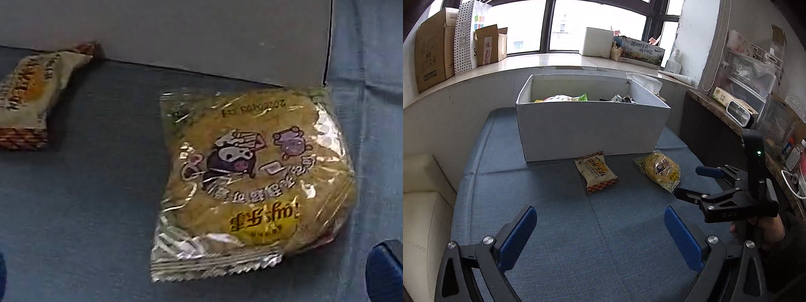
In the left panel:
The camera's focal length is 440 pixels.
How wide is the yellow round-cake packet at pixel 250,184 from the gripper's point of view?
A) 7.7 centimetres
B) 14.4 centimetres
A)
